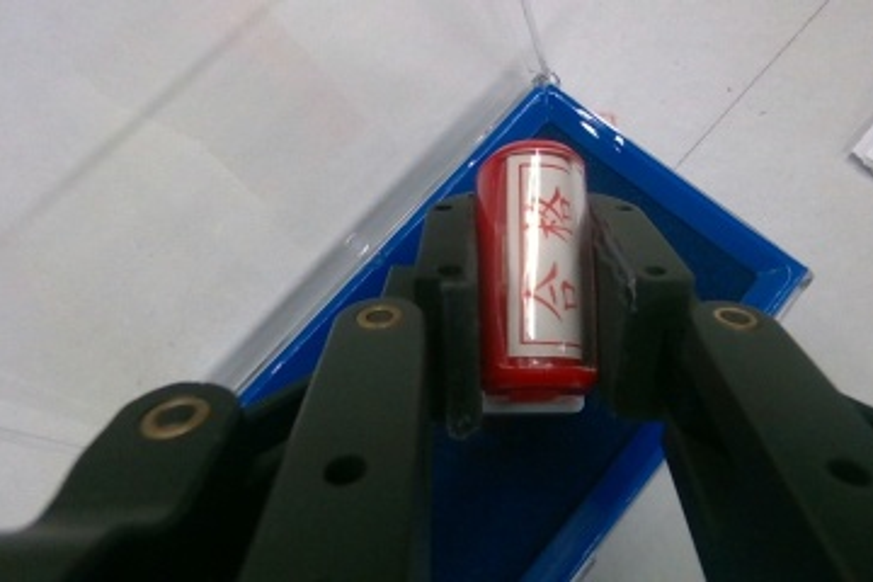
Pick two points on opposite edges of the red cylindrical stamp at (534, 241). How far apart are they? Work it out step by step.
True size ≈ 5.2 cm
Edge pixels: (530, 141), (541, 400)
Size in pixels = sqrt((541 - 530)^2 + (400 - 141)^2) = 259 px
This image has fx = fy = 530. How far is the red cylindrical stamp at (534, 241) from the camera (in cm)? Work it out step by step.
Distance = focal length * true size / size in pixels = 530 * 5.2 / 259 = 10.6 cm
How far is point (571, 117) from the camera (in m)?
0.137
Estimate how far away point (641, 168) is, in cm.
13.3
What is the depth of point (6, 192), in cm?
15.6
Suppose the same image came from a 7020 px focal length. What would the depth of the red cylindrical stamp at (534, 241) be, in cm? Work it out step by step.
Distance = focal length * true size / size in pixels = 7020 * 5.2 / 259 = 140.9 cm
